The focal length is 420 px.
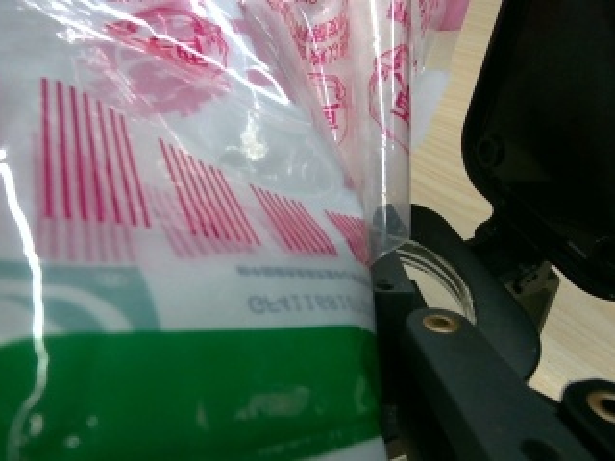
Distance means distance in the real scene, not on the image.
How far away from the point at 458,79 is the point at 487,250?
301 millimetres

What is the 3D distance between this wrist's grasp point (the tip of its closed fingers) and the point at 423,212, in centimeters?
4.4

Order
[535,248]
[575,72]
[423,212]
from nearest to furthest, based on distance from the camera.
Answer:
[575,72] < [535,248] < [423,212]

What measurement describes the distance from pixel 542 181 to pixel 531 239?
0.055 ft

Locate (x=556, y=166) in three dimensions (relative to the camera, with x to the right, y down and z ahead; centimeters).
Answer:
(6.5, -1.7, 10.8)

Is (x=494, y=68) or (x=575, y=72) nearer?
(x=575, y=72)

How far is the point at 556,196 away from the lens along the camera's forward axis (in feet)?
0.361

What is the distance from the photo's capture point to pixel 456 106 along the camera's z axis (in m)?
0.346

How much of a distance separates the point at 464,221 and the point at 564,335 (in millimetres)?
84

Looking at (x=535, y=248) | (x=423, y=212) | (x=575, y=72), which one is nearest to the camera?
(x=575, y=72)

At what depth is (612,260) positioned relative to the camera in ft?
0.317

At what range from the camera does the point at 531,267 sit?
0.118 meters

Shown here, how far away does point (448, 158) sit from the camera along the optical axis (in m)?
0.299

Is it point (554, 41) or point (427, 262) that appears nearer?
point (554, 41)

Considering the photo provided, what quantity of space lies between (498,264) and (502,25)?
0.067m

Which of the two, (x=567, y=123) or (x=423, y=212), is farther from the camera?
(x=423, y=212)

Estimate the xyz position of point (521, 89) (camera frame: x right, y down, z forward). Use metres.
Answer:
(0.059, -0.039, 0.115)

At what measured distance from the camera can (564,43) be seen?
0.099 meters

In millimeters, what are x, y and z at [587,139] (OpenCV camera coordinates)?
(67, -22, 98)

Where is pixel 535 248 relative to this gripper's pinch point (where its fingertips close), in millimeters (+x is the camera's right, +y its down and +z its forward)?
(55, -1, 6)

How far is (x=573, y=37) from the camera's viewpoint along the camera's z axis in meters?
0.096

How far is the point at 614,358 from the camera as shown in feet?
0.596

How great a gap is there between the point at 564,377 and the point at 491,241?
0.095 m

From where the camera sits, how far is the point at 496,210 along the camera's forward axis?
13.0 cm

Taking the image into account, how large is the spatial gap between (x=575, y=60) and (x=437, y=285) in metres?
0.065
